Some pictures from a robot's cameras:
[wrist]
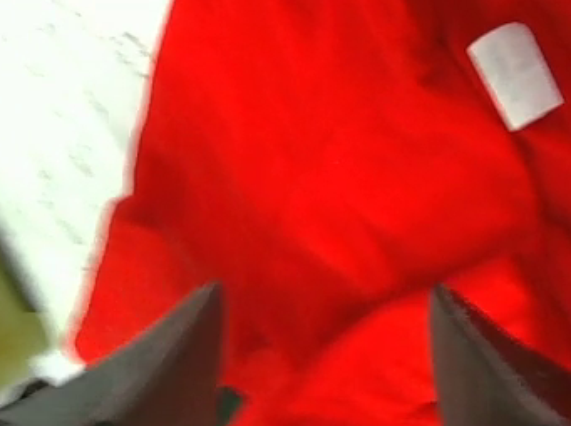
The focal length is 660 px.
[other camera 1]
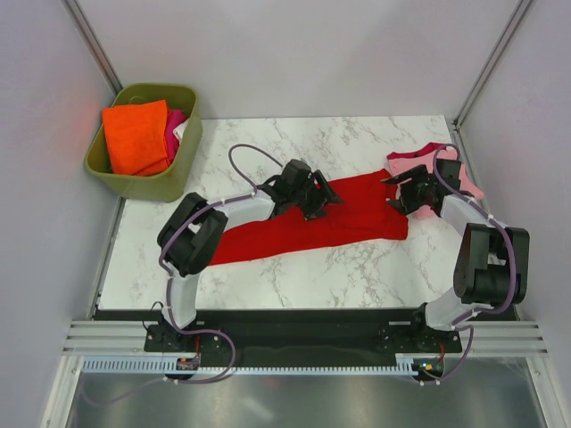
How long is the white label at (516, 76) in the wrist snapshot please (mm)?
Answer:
25 millimetres.
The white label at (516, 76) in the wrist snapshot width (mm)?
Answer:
15 millimetres.
